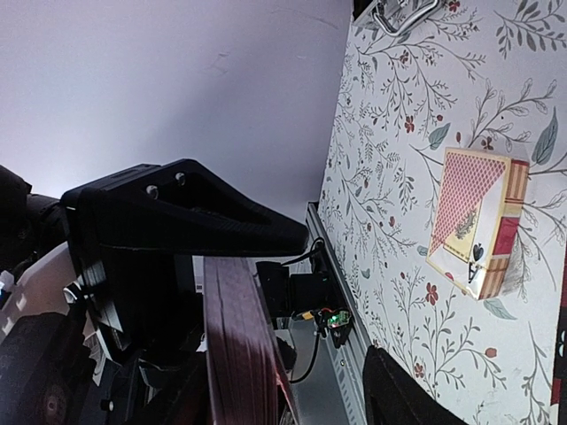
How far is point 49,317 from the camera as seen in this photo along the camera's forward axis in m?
0.08

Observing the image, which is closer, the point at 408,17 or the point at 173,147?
the point at 408,17

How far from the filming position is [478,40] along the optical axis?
167 mm

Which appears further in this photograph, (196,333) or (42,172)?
(42,172)

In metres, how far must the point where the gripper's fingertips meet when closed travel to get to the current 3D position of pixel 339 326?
0.35

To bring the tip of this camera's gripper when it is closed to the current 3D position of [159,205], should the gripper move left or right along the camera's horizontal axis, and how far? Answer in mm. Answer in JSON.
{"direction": "left", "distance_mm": 47}

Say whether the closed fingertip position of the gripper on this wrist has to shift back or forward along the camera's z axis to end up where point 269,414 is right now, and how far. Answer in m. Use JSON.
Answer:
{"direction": "back", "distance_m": 0.027}

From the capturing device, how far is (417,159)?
0.867 feet

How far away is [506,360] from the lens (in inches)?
5.61

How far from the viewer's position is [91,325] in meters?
0.13

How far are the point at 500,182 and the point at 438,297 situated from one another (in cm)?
12.1

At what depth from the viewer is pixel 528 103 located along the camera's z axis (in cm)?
13.4

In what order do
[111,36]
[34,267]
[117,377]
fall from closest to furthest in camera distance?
[34,267], [111,36], [117,377]

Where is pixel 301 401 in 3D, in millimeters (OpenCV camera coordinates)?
(42, 474, 649)

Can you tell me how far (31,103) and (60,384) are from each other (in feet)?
2.12

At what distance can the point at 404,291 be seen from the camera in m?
0.28

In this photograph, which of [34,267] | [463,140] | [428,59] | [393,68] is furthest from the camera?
[393,68]

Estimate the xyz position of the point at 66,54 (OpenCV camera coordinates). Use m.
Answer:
(-0.412, -0.296, 0.414)

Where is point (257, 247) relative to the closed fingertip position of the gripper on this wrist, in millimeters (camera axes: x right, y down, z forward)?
(-11, -39, 13)

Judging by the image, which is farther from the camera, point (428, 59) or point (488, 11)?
point (428, 59)

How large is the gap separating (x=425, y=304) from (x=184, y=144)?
1.636 feet

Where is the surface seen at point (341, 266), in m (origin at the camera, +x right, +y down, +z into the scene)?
(0.087, 0.086, 0.455)

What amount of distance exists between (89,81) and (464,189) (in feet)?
2.00

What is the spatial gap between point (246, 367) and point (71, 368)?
0.07m

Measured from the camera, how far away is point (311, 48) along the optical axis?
0.49 m

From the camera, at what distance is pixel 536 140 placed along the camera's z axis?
0.433ft

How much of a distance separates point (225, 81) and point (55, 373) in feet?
1.72
